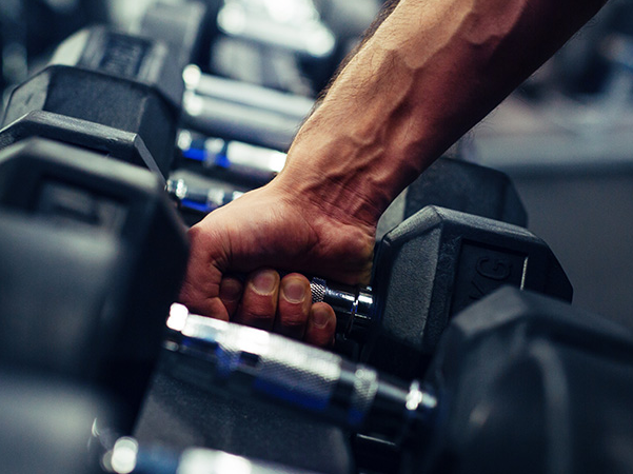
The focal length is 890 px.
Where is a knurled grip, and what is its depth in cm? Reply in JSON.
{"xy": [291, 375], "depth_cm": 41.3}
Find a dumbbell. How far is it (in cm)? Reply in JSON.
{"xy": [375, 316], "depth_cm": 55.2}
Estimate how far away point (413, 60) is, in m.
0.625
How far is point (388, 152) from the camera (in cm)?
64.6
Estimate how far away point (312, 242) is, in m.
0.632
